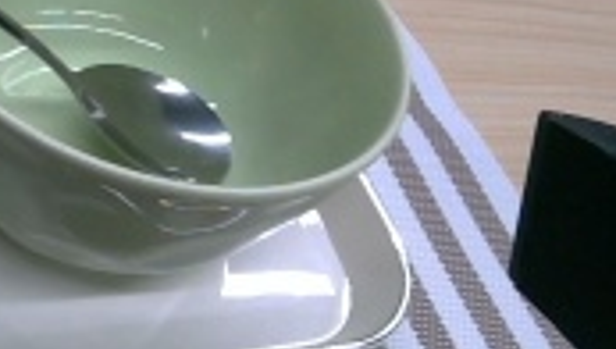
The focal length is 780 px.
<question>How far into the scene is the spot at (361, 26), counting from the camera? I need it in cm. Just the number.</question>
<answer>20.2</answer>
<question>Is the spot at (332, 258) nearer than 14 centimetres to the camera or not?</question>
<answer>No.</answer>
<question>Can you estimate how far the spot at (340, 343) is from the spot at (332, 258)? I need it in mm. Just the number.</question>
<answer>32</answer>
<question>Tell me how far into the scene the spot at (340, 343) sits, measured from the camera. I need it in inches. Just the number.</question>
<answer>8.0</answer>
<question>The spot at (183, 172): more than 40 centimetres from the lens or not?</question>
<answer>No.</answer>
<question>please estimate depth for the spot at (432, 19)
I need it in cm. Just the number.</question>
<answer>34.9</answer>
